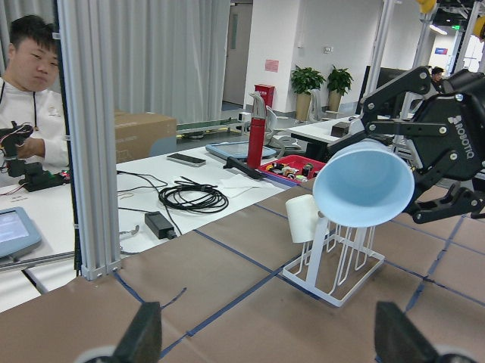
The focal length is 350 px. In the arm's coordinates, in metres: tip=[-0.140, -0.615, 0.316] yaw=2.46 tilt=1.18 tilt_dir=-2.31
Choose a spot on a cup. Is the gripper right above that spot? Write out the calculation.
Cup: pixel (364, 185)
Going straight down, the gripper lands: below the picture
Offset right in the picture ≈ 0.121 m
Offset up in the picture ≈ 0.210 m
Picture right, in the arm's axes = (cos(yaw), sin(yaw)) = (cos(2.46), sin(2.46)) = (-0.777, 0.630)
Picture up, in the arm's axes = (-sin(yaw), cos(yaw)) = (-0.630, -0.777)
Move = offset right × picture right + offset up × picture up = 0.121 × (-0.777, 0.630) + 0.210 × (-0.630, -0.777) = (-0.226, -0.087) m
New position = tip + move = (-0.140, -0.615) + (-0.226, -0.087) = (-0.366, -0.702) m
Distance to move = √((-0.226)² + (-0.087)²) = 0.242 m
Lined up (within 0.02 m)? 0.242 ≥ 0.02, so no
